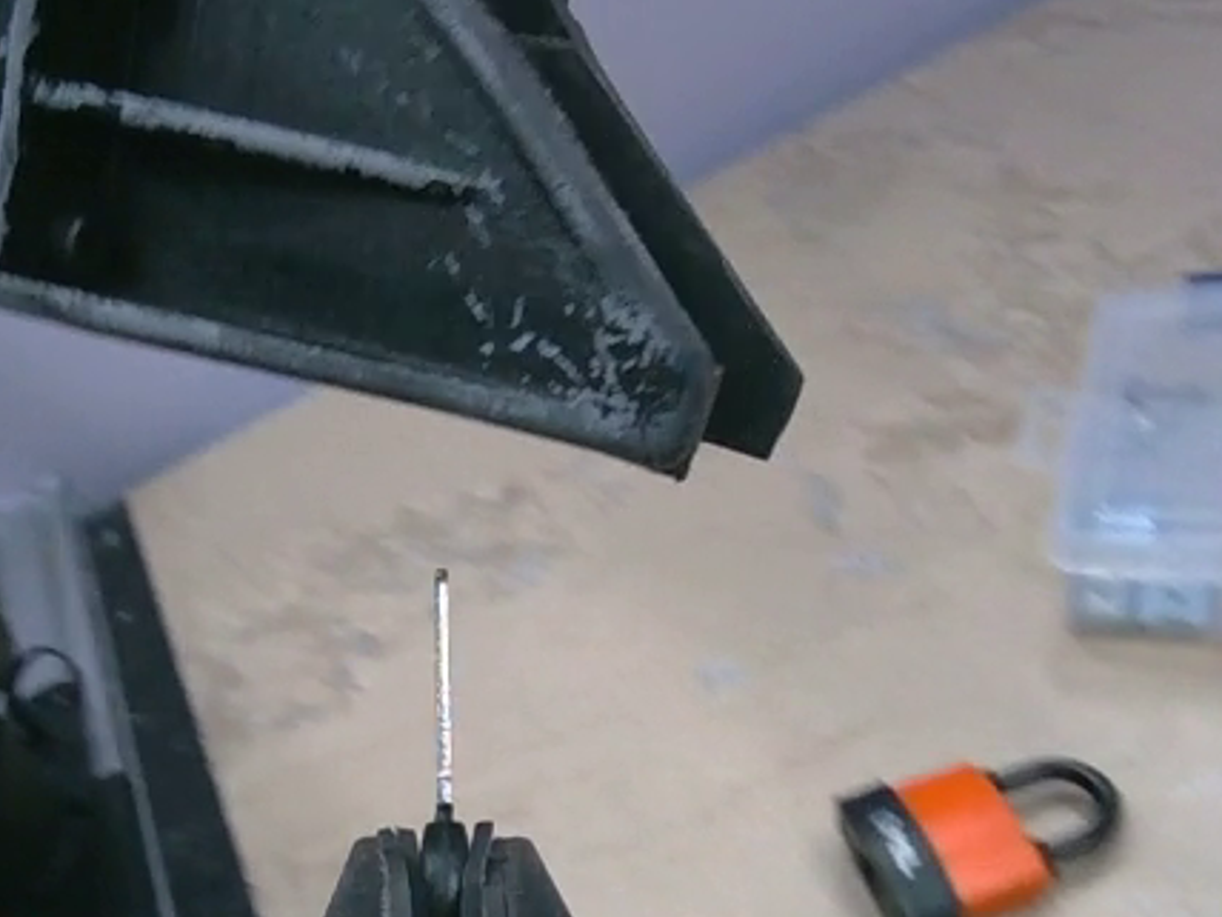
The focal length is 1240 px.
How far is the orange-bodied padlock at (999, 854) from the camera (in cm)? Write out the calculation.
True size ≈ 4.1 cm
Opposite edges: (959, 766), (1023, 906)
Apparent size = √((1023 - 959)² + (906 - 766)²) = 154 px
Distance from the camera = focal length × true size / apparent size = 1240 × 4.1 / 154 = 33.0 cm
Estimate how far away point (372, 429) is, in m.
0.638
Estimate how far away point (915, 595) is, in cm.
42.9
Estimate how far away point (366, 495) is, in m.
0.597
